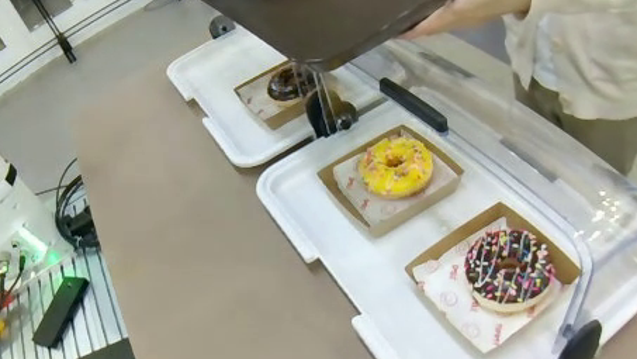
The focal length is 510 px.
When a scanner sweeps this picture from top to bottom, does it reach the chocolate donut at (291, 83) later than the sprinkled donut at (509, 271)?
no

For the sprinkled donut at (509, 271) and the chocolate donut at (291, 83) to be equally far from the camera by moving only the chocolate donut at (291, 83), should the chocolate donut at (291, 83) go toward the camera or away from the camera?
toward the camera

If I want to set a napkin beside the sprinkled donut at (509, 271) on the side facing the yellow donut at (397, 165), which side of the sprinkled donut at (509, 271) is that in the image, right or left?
left

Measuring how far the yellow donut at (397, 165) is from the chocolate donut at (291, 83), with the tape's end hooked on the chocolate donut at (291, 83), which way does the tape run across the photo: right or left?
right

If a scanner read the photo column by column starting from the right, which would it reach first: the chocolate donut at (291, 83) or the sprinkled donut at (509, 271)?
the sprinkled donut

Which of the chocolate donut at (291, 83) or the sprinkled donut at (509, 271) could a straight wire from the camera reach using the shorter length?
the sprinkled donut

